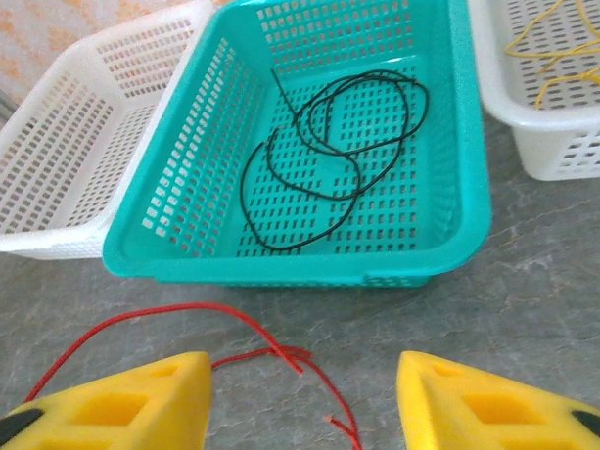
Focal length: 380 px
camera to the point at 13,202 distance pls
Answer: Approx. 459 mm
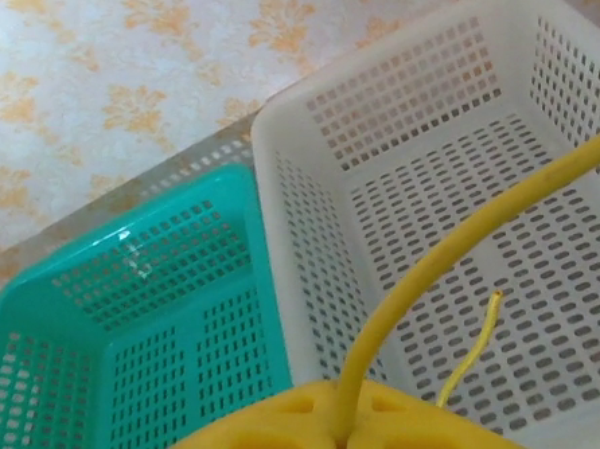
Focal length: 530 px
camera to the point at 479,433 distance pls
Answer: Approx. 70 mm
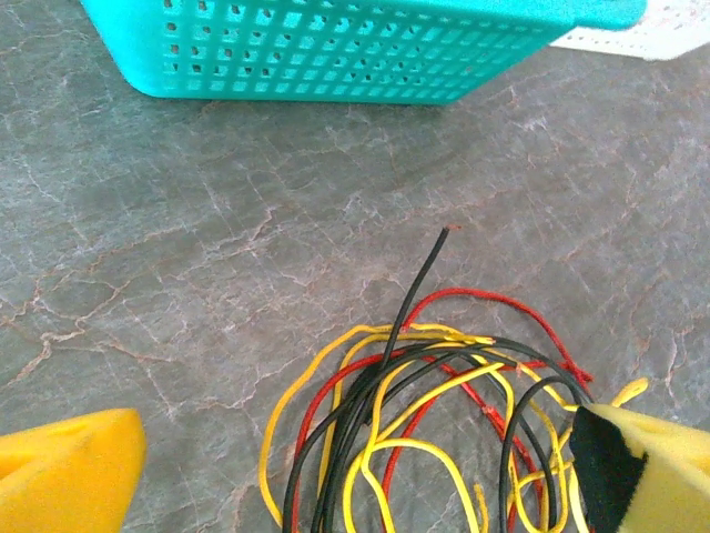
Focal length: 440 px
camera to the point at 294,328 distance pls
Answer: Approx. 199 mm
